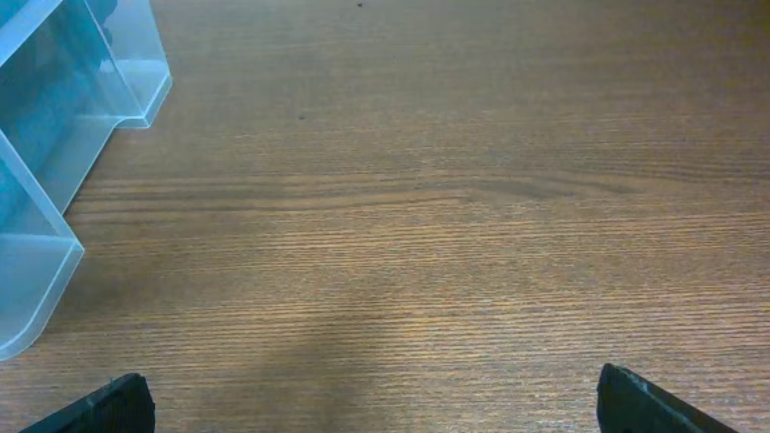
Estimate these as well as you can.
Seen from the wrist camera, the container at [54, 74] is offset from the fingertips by 17.8 centimeters to the left.
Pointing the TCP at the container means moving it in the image up.
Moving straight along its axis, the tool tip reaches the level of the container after 19.5 centimeters.
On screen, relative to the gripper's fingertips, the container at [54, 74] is higher.
